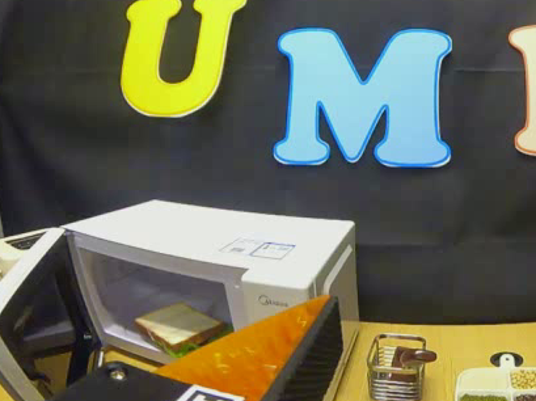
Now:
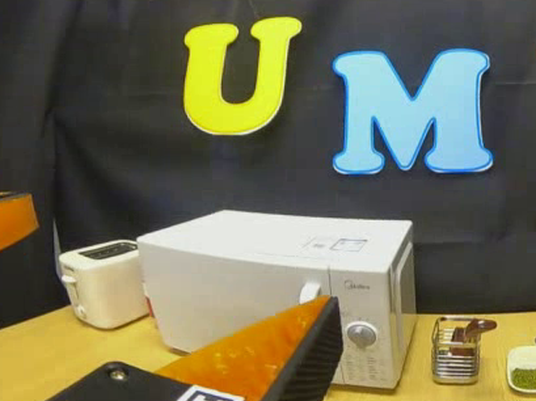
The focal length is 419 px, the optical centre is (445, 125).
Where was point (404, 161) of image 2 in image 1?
[351, 152]
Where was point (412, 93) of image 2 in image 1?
[363, 77]
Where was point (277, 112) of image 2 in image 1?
[214, 93]
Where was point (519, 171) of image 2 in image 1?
[479, 167]
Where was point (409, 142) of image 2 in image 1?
[358, 131]
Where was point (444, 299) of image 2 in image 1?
[392, 309]
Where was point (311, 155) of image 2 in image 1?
[250, 142]
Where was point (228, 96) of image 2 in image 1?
[165, 74]
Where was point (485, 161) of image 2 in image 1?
[442, 156]
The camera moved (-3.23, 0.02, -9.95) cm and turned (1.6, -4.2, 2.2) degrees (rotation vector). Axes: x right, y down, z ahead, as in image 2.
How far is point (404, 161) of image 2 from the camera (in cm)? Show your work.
Match in image 1: (351, 152)
Lens distortion: too large to triangulate
Depth ≈ 89.0 cm
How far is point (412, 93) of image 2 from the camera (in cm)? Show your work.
Match in image 1: (363, 77)
Lens distortion: too large to triangulate
Depth ≈ 90.8 cm
